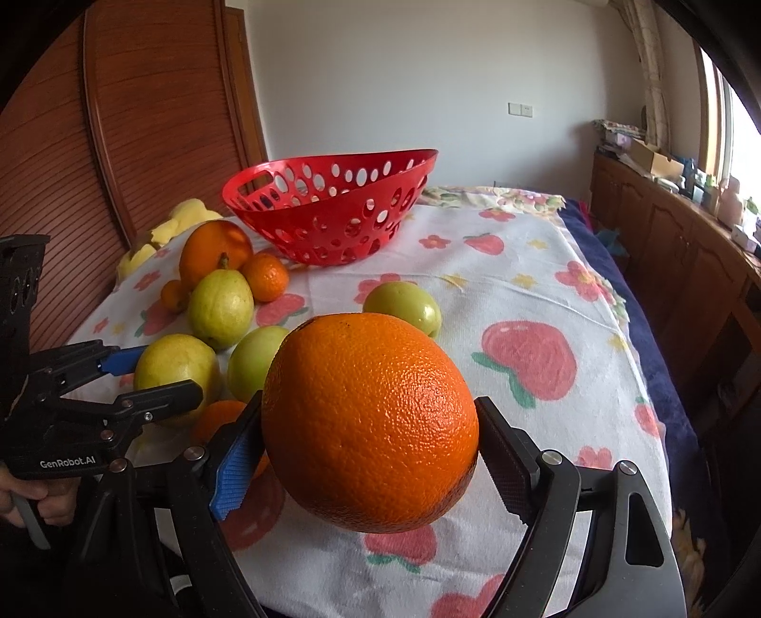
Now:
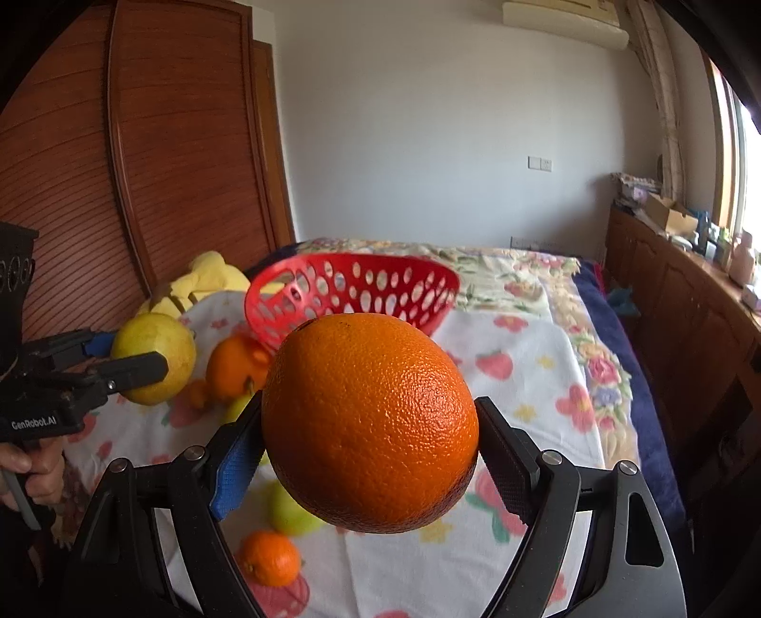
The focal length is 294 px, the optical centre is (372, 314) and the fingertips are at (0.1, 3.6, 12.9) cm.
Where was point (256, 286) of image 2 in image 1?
[233, 184]
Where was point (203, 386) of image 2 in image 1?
[178, 286]
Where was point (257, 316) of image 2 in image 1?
[233, 203]
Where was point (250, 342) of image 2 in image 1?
[226, 224]
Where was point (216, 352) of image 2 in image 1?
[189, 240]
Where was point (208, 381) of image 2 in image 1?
[182, 276]
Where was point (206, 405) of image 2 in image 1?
[180, 304]
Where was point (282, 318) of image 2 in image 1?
[260, 212]
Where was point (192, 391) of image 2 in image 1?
[166, 294]
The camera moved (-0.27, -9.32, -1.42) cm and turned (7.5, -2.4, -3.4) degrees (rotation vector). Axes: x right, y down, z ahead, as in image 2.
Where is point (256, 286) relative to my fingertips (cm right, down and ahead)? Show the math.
In image 1: (233, 184)
Lens distortion: too large to triangulate
Depth ≈ 34.4 cm
Right of the camera ≈ -14.4 cm
Down from the camera ≈ -3.5 cm
Offset = (right, down, depth) - fingertips = (-14.4, -3.5, 34.4) - (0.1, 3.6, 12.9) = (-14.5, -7.1, 21.5) cm
Between the fingers? no
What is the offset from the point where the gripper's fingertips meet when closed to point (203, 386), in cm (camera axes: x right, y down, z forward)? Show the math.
In image 1: (178, 286)
Lens distortion: too large to triangulate
Depth ≈ 29.5 cm
Right of the camera ≈ -19.7 cm
Down from the camera ≈ 8.4 cm
Offset = (right, down, depth) - fingertips = (-19.7, 8.4, 29.5) - (0.1, 3.6, 12.9) = (-19.8, 4.8, 16.6) cm
Between the fingers? no
